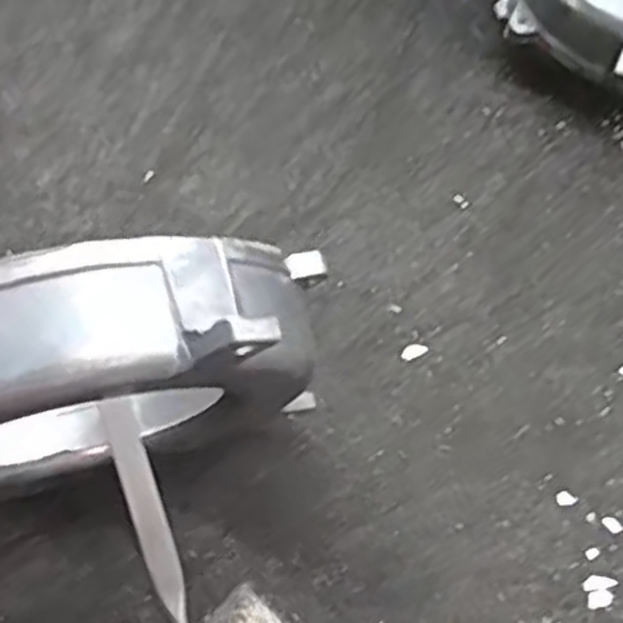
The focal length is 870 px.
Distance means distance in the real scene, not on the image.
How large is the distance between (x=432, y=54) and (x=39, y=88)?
0.16 m

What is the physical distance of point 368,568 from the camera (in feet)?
0.96

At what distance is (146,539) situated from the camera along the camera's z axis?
0.26 m

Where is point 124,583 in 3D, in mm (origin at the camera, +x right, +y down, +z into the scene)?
(-64, 94, 291)

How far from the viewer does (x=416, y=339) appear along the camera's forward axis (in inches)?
12.88

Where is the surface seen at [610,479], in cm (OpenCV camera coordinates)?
(10.7, 6.1, 30.5)

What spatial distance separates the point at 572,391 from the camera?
31.9cm

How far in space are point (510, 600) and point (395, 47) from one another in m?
0.23

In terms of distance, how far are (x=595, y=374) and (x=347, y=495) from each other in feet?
0.34

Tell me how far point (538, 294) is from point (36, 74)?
223mm

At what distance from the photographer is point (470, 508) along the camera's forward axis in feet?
0.99

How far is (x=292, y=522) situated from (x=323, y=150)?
0.498 ft

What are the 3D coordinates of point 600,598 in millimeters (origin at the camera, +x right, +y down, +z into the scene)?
(99, 98, 287)

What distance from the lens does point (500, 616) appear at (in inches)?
11.23

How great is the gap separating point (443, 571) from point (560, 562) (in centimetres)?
4.1

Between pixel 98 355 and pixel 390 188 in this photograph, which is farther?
pixel 390 188

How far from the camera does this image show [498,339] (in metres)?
0.33

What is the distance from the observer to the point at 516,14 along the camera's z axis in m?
0.36

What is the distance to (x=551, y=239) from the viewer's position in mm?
346
